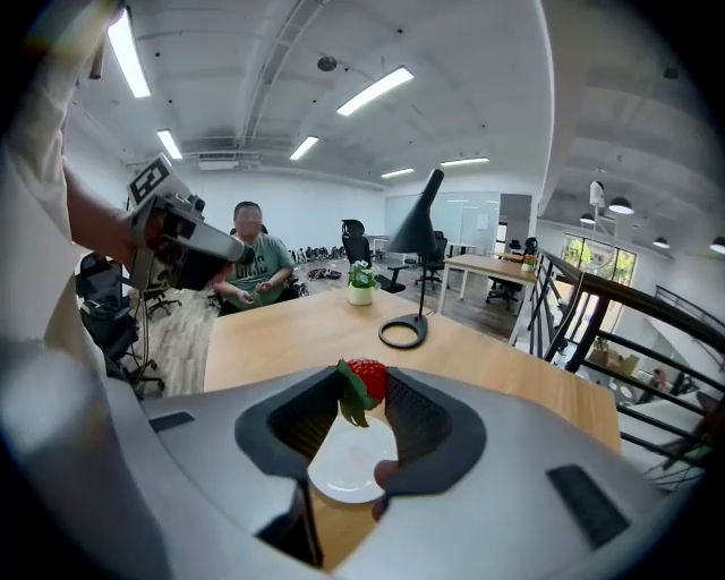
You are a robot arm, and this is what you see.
Question: Give me the depth of point (347,373). Tell me briefly.
Answer: 10 centimetres, roughly.

Question: Camera distance of point (380,235)? Tell me briefly.
Answer: Maybe 640 centimetres.

Question: Let me know the depth of point (408,288). Answer in a sentence.
Answer: It's about 315 centimetres away.

Question: how far away is point (323,244) from the camera in this shot
Answer in a sentence.
Answer: The camera is 556 centimetres from point (323,244).

Question: Which of point (333,222) or point (250,177) is the shorter distance from the camera? Answer in a sentence.
Answer: Point (250,177) is closest.

Question: How far away from the viewer does point (276,213) sit? Tell me briefly.
Answer: About 444 centimetres from the camera.

